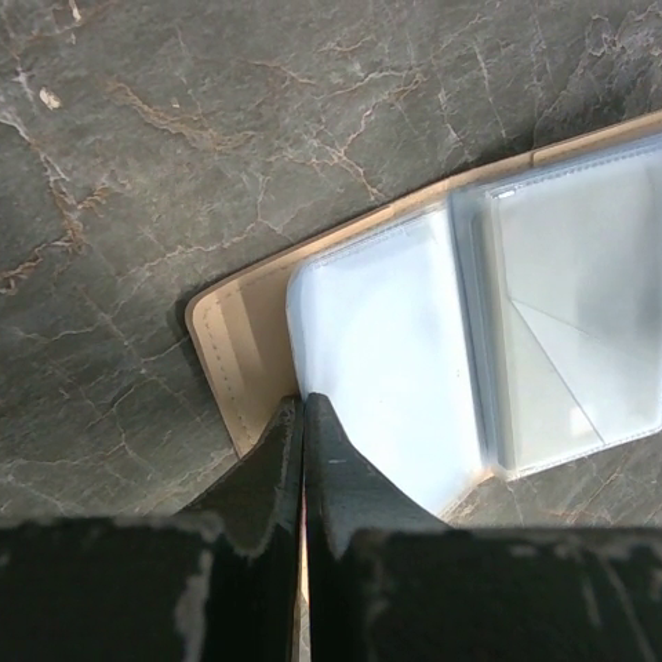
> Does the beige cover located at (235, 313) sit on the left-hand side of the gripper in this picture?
Yes
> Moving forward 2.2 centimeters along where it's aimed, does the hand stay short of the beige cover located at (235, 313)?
No
